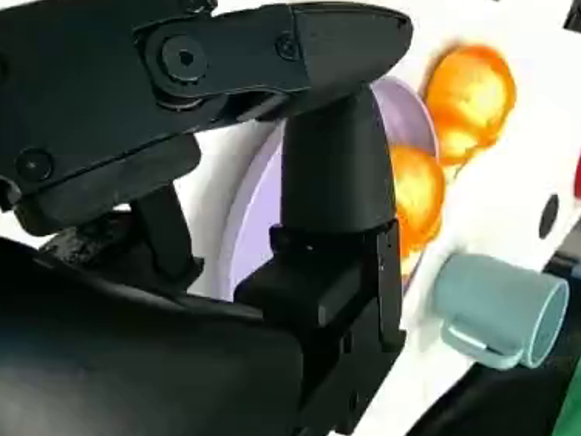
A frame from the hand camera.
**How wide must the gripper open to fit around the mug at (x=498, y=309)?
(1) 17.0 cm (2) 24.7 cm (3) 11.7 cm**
3

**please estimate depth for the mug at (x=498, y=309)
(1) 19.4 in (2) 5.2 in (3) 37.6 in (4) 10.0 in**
1

